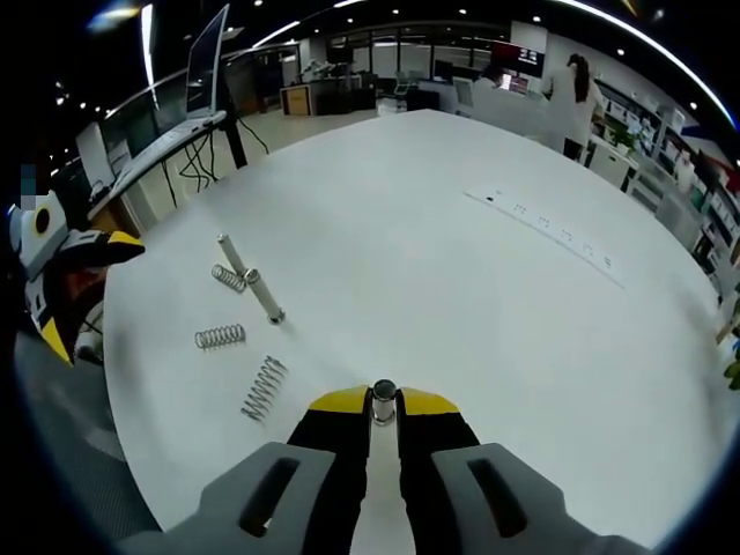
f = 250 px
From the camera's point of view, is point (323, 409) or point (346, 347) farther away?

Point (346, 347).

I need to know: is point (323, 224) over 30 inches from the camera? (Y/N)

N.

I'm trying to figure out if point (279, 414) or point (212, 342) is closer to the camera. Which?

Point (279, 414).

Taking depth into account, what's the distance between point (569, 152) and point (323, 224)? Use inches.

53.6 inches.

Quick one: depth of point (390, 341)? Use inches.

7.6 inches.

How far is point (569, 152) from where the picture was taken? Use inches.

33.9 inches.

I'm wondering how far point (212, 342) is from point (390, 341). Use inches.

6.6 inches.

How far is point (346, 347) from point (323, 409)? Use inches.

4.1 inches.

